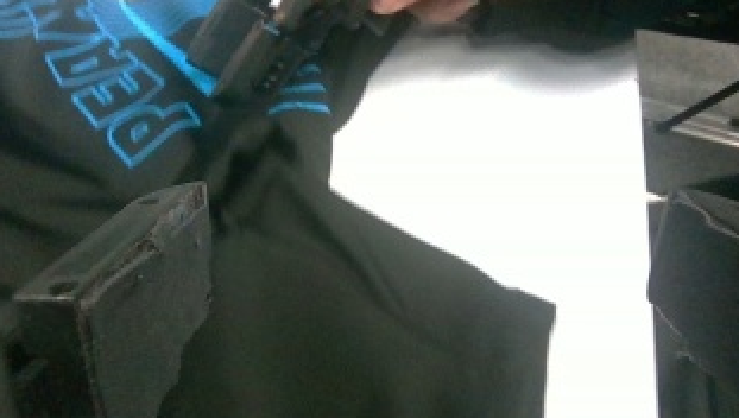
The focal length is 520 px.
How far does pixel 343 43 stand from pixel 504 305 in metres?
0.160

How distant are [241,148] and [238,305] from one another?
0.077 meters

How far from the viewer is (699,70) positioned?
118.6 cm

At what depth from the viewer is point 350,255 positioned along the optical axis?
19.7cm

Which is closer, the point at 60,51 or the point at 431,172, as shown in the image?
the point at 431,172

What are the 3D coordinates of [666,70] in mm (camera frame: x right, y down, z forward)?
(705, -330, 1184)

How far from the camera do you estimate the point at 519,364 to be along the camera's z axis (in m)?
0.176

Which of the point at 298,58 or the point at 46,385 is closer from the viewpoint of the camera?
the point at 46,385

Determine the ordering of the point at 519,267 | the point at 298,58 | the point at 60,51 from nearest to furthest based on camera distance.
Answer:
1. the point at 519,267
2. the point at 298,58
3. the point at 60,51

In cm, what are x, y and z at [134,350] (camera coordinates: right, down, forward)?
(-3.2, 2.0, 7.2)

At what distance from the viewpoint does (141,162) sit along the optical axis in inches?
8.76

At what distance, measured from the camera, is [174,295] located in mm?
84

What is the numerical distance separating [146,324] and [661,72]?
1363mm

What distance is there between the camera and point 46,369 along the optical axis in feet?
0.208

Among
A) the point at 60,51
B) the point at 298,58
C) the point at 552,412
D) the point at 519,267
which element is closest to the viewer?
the point at 552,412

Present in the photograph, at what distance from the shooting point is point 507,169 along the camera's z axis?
0.235 metres

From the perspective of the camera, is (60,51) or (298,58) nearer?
(298,58)

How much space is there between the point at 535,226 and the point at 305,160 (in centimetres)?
10.3

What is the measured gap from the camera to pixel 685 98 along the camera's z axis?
1120mm

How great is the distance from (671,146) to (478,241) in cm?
103.8

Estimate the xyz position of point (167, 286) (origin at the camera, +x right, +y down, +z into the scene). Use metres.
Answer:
(-0.032, 0.012, 0.082)

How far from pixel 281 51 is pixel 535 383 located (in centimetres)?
16.7

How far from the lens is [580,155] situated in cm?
24.3
